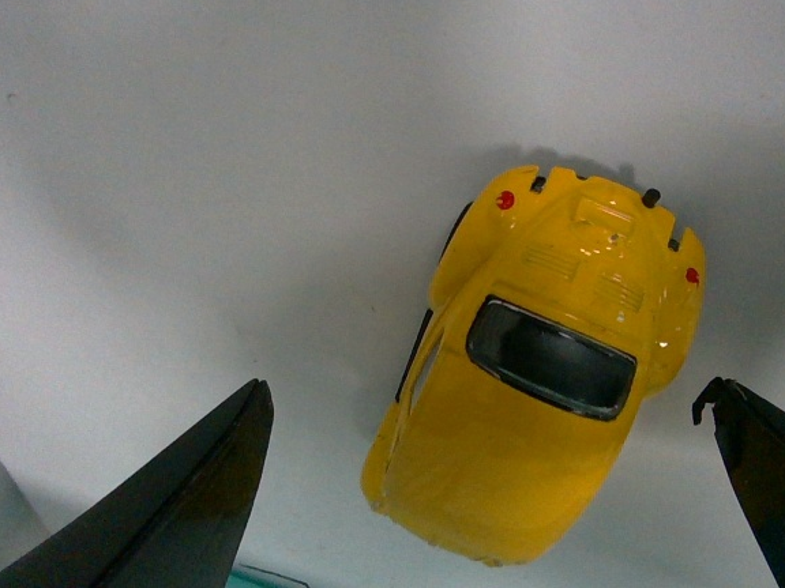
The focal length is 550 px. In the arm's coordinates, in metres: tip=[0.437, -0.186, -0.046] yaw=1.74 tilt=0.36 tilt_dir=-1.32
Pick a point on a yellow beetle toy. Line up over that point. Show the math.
Yellow beetle toy: pixel (543, 399)
Going straight down, the gripper lands at: (480, 383)
Offset right in the picture: about 0.013 m
Offset up in the picture: about 0.011 m (measured in the arm's xy plane; from this camera angle, the point appears below the landing spot)
Picture right, in the arm's axes = (cos(yaw), sin(yaw)) = (cos(1.74), sin(1.74)) = (-0.168, 0.986)
Picture up, in the arm's axes = (-sin(yaw), cos(yaw)) = (-0.986, -0.168)
Move = offset right * picture right + offset up * picture up = 0.013 * (-0.168, 0.986) + 0.011 * (-0.986, -0.168) = (-0.013, 0.011) m
Goal = tip + move = (0.437, -0.186) + (-0.013, 0.011) = (0.424, -0.175) m
Length of the move = sqrt((-0.013)^2 + 0.011^2) = 0.017 m
Lined up already (within 0.02 m)? 0.017 < 0.02, so yes
